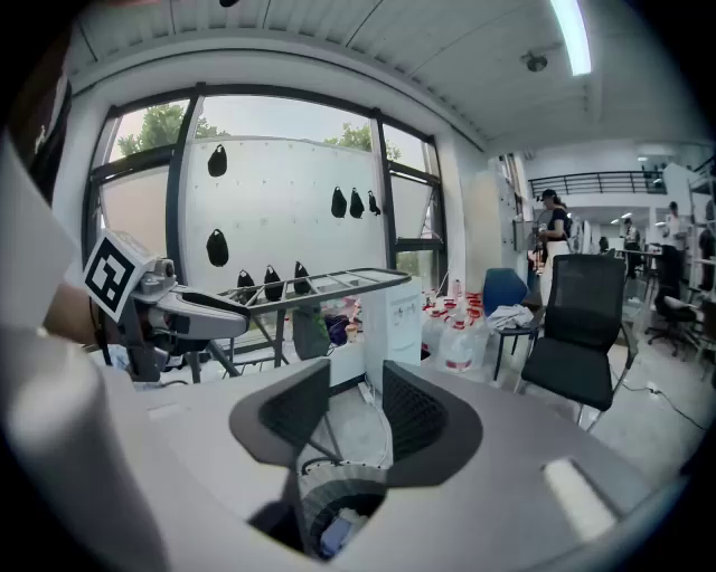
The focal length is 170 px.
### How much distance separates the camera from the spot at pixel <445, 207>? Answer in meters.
The depth is 1.9 m.

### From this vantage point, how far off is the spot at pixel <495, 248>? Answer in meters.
Somewhere near 1.5 m.

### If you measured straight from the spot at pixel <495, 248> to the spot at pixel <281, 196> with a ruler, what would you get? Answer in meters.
Around 2.1 m, point to point.

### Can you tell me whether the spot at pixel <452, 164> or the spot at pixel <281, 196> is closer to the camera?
The closer one is the spot at pixel <281, 196>.

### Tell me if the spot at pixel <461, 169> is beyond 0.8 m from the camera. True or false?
true

